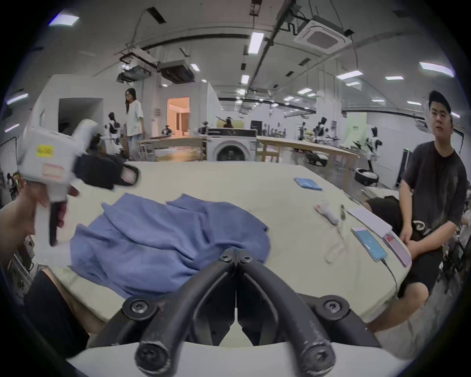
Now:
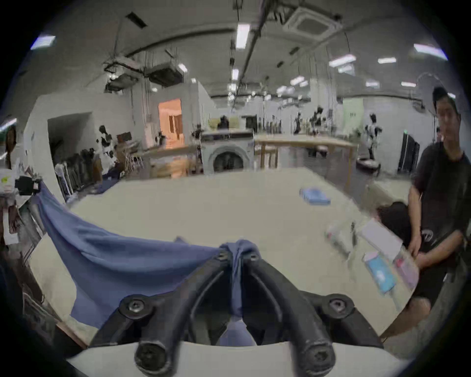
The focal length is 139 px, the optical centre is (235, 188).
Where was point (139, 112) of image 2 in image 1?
[148, 105]
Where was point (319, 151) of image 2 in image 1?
[320, 160]
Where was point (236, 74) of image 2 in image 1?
[246, 78]
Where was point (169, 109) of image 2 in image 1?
[178, 106]
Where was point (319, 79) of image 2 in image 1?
[326, 92]
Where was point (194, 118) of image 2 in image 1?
[201, 117]
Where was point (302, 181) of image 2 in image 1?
[298, 174]
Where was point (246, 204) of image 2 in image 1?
[245, 182]
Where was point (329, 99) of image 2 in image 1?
[334, 111]
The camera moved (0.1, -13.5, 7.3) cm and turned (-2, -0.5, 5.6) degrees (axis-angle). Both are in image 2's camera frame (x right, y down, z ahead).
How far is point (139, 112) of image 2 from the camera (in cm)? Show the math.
Same point in image 1: (148, 105)
Lens distortion: too large to triangulate
Depth ≈ 444.5 cm
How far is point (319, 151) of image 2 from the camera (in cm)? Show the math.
Same point in image 1: (320, 160)
Lens distortion: too large to triangulate
Depth ≈ 361.7 cm
